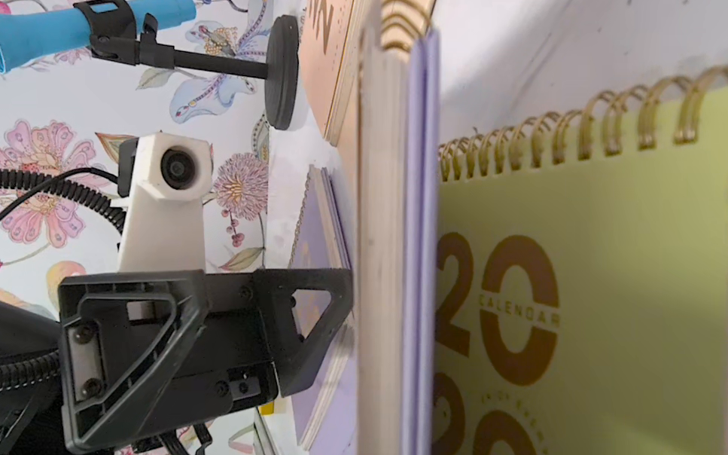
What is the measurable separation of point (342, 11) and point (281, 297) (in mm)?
162

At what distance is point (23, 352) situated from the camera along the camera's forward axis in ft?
0.853

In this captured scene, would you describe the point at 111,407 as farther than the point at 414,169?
Yes

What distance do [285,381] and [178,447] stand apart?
0.057 metres

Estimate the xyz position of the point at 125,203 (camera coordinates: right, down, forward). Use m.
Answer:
(-0.118, -0.011, 0.255)

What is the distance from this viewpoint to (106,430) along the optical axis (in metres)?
0.186

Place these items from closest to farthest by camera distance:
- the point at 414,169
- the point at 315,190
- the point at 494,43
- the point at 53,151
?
the point at 414,169
the point at 494,43
the point at 315,190
the point at 53,151

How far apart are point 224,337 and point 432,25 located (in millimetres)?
167

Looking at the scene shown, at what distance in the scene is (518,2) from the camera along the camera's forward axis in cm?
15.7

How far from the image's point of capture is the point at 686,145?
0.284 feet

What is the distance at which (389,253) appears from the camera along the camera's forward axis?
0.070 meters

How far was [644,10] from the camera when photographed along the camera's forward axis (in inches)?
4.41

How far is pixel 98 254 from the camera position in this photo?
697 mm

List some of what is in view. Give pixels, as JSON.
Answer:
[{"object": "yellow-green calendar", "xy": [598, 399]}]

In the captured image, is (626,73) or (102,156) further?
(102,156)

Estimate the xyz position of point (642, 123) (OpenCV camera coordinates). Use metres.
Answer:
(0.054, -0.019, 0.096)

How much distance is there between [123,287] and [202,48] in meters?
0.620

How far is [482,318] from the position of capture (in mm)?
145
